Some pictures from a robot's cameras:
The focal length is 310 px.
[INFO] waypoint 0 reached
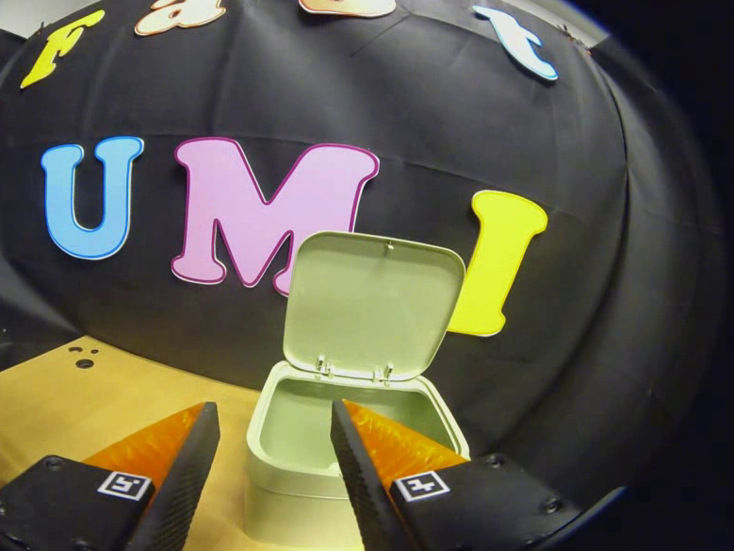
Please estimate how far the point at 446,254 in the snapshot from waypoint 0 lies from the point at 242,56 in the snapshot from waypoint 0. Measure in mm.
511mm
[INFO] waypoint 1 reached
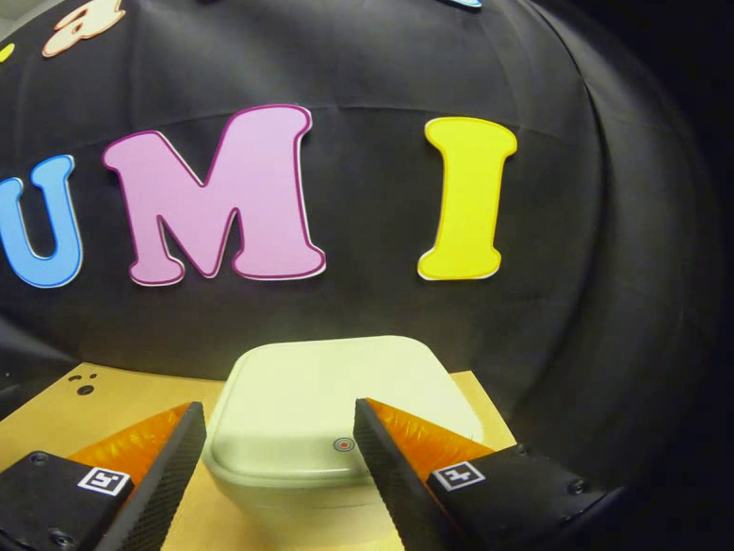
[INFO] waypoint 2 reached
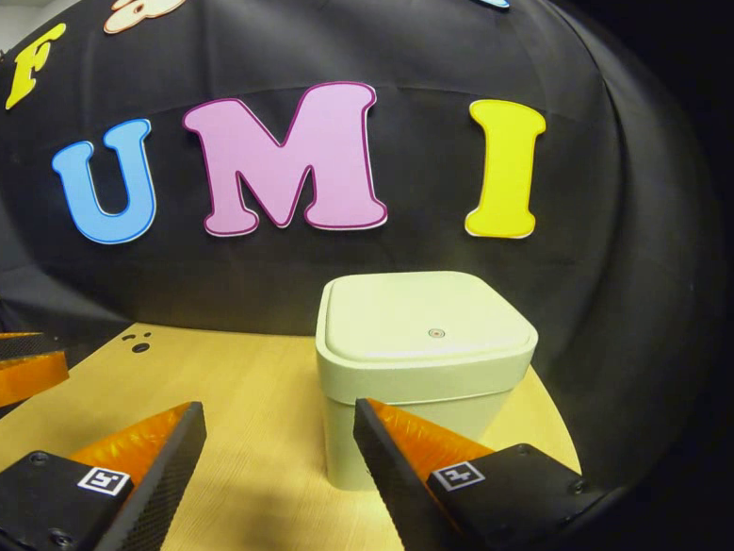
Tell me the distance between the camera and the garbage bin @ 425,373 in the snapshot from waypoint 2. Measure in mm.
216mm
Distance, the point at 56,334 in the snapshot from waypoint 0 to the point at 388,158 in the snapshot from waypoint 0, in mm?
1034mm
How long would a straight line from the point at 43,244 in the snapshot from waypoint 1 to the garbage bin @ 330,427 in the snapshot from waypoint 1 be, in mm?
648mm
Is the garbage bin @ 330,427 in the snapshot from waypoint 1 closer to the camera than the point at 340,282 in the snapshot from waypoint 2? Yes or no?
yes
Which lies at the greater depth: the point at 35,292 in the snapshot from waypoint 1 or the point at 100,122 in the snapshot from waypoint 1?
the point at 35,292 in the snapshot from waypoint 1
